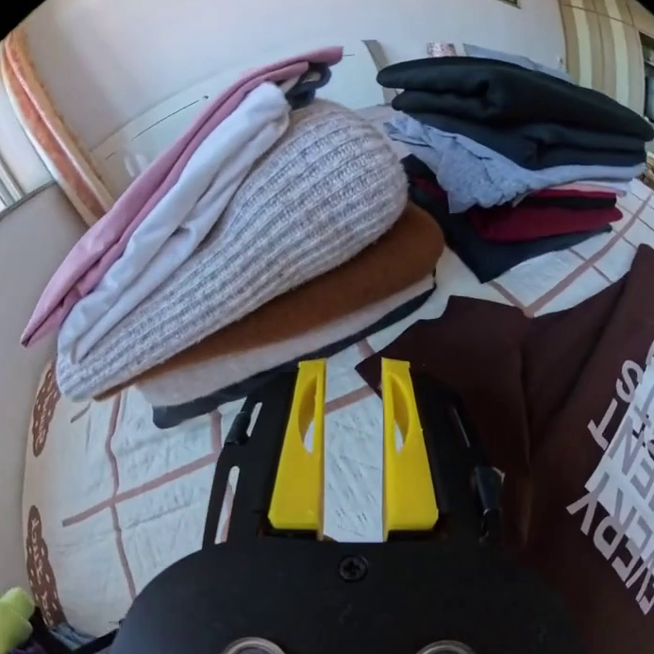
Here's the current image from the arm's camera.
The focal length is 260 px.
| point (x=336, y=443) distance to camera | 229mm |
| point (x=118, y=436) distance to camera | 301mm |
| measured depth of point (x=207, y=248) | 172mm |
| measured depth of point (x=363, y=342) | 291mm |
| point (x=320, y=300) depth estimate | 227mm |
